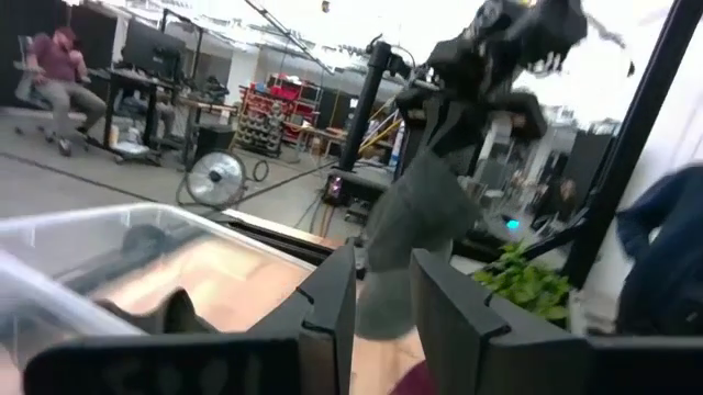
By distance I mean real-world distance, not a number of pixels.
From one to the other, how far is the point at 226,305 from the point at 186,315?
16.5 centimetres

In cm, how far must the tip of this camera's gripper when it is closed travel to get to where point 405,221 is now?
27.9

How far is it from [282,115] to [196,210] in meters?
2.37

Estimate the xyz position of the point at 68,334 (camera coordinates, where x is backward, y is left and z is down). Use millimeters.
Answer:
(-248, 201, 94)

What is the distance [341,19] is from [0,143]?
4091 mm

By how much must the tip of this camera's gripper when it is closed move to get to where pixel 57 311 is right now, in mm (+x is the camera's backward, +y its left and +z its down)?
(-134, 216, 57)

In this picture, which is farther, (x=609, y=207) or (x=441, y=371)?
(x=609, y=207)

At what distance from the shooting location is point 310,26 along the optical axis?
5.01 m

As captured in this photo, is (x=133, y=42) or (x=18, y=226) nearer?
(x=18, y=226)

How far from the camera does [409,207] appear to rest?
384mm

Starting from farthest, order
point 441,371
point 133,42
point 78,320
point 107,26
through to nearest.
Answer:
point 107,26 > point 133,42 > point 78,320 > point 441,371

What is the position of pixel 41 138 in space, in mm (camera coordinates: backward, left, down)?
(-4017, 3580, -711)

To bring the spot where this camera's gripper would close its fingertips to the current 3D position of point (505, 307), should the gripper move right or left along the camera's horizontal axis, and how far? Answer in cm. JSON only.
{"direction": "right", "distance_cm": 1.9}

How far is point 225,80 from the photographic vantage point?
16.711 ft

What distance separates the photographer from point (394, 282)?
0.39 metres

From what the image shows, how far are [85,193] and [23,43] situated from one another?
8.393ft

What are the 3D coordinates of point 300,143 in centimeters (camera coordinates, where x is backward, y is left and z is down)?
(-531.9, 80.7, -86.4)

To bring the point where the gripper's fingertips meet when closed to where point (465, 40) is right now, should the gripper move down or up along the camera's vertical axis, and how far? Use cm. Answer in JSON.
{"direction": "up", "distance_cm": 19.5}

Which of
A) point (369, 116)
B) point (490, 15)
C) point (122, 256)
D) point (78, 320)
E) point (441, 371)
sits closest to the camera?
point (441, 371)

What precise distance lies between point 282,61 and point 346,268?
5.55m

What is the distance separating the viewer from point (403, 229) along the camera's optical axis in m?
0.39

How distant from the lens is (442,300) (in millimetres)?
78

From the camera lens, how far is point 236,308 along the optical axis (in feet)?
1.70

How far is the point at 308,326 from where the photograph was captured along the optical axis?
6.1 cm

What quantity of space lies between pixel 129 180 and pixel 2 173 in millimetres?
890

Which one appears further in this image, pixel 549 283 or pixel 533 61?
pixel 549 283

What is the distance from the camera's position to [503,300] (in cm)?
7.2
